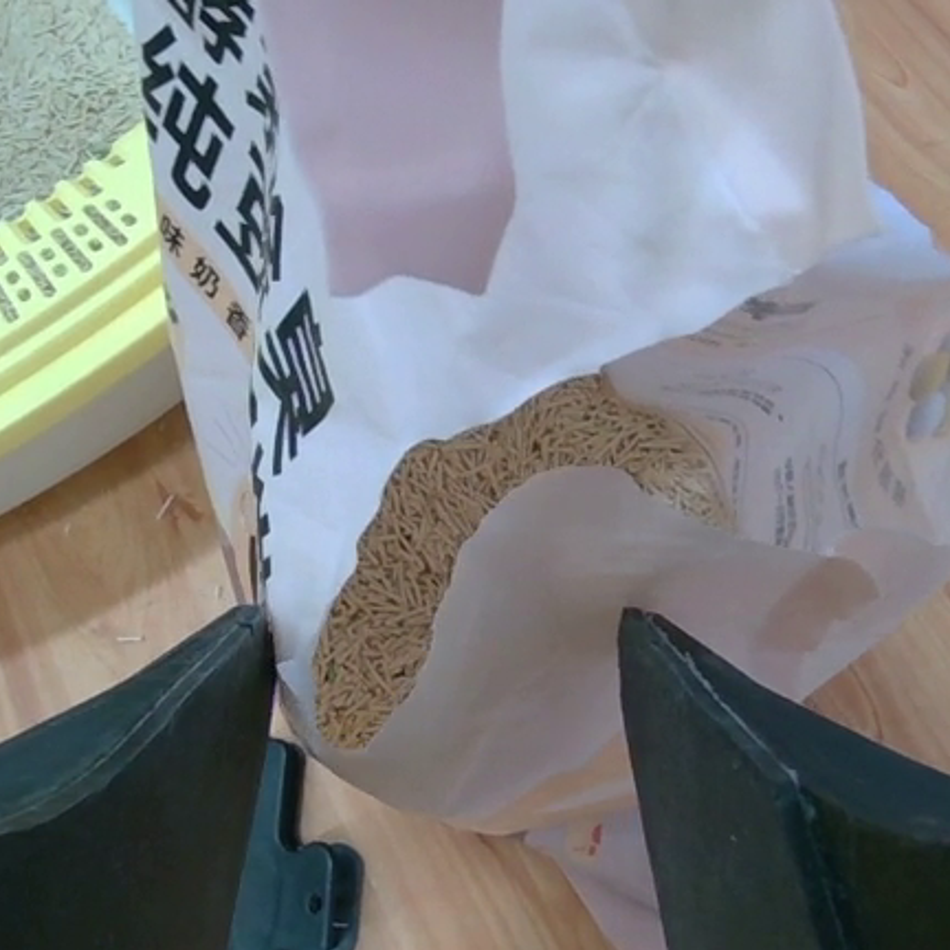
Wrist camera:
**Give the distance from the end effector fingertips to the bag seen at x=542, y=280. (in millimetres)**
66

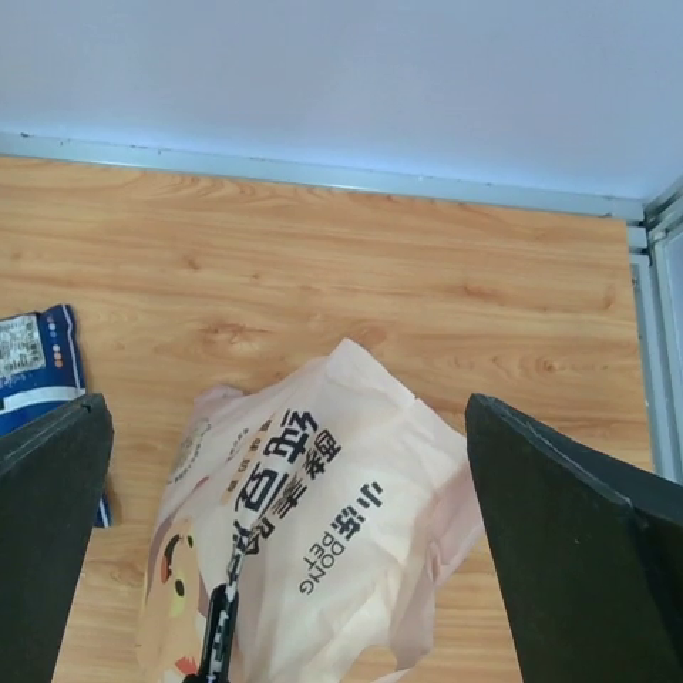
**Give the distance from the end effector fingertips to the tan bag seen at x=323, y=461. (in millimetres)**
180

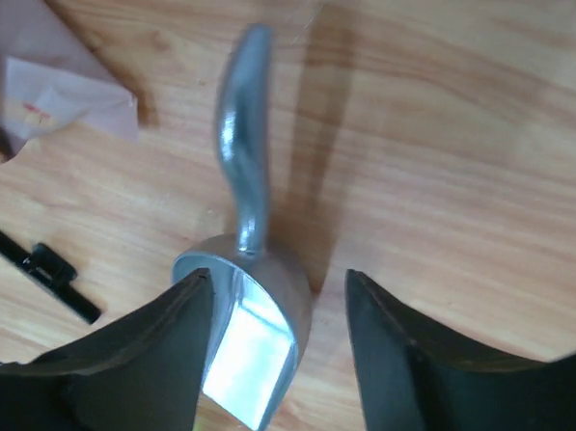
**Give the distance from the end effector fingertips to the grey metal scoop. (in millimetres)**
43

